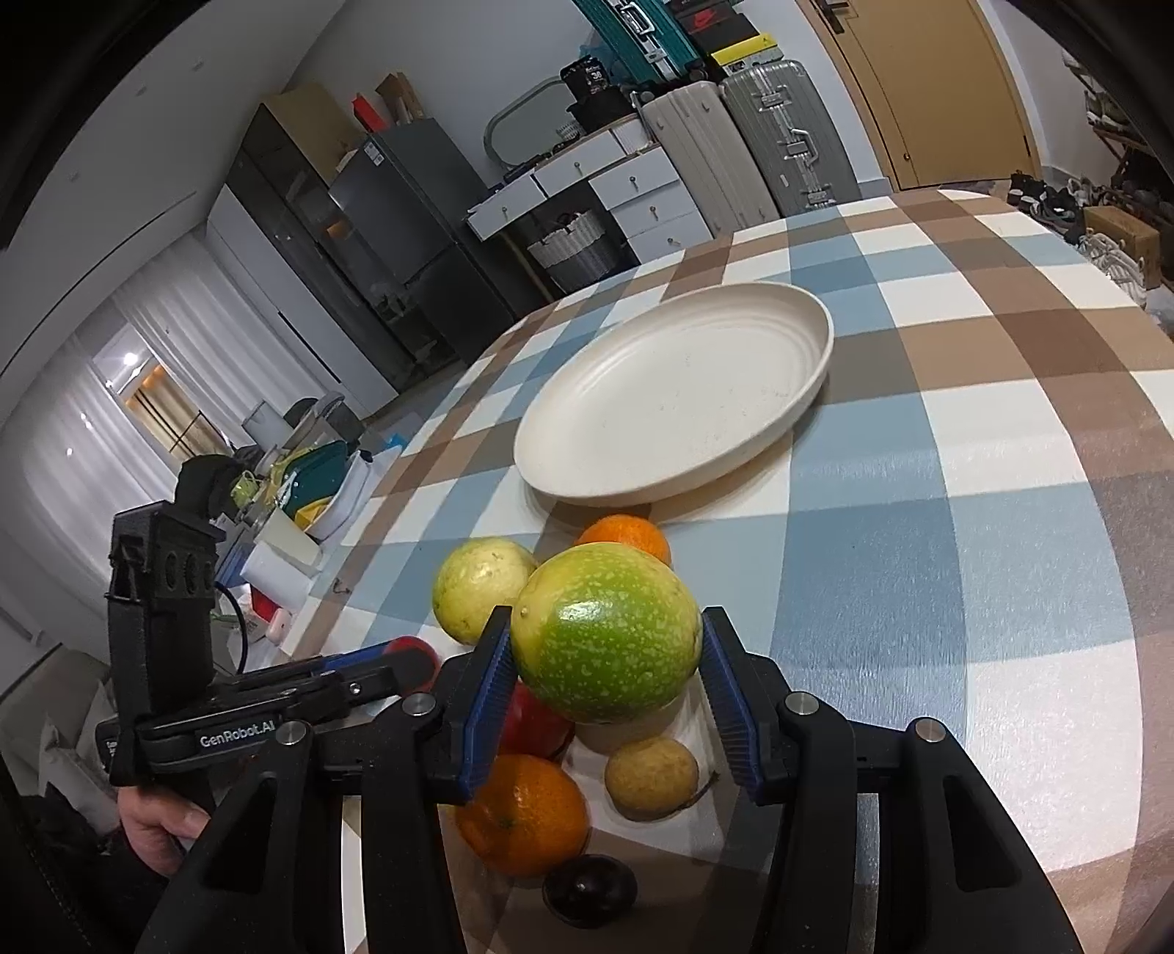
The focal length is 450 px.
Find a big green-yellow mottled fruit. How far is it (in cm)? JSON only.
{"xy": [605, 627], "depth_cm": 9.1}
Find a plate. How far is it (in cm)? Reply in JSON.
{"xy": [698, 382], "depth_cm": 25.5}
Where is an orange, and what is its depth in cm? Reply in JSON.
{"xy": [523, 823], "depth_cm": 10.2}
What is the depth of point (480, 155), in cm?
180.2
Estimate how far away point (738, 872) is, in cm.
9.1
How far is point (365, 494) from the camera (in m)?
0.814
